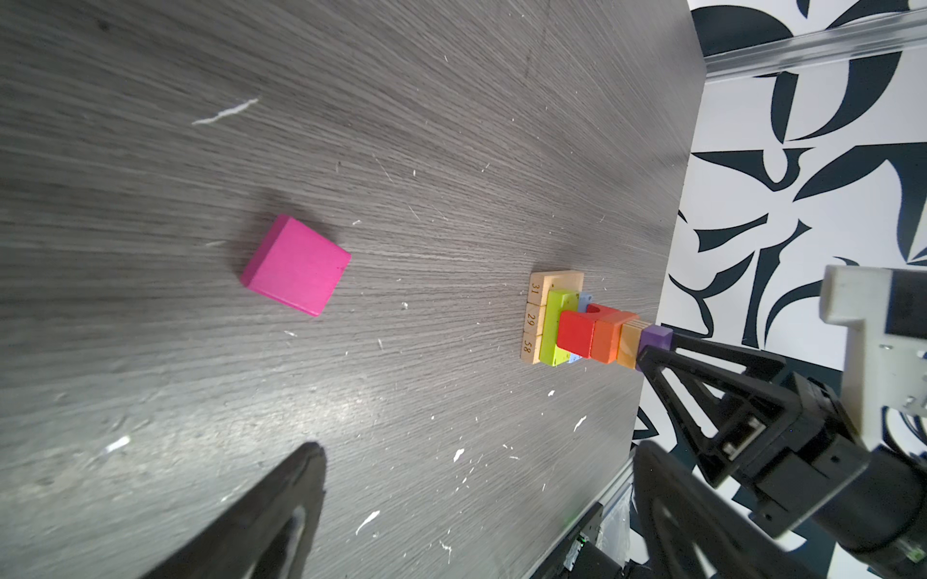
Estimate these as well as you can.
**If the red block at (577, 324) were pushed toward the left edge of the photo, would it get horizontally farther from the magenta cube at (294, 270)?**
no

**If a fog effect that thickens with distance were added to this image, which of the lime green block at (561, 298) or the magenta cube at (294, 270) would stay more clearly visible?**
the magenta cube

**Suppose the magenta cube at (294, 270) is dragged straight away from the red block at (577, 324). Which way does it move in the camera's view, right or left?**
left

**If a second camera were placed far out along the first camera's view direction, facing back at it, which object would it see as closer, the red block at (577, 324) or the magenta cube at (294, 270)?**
the red block

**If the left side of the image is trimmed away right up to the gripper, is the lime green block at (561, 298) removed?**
no

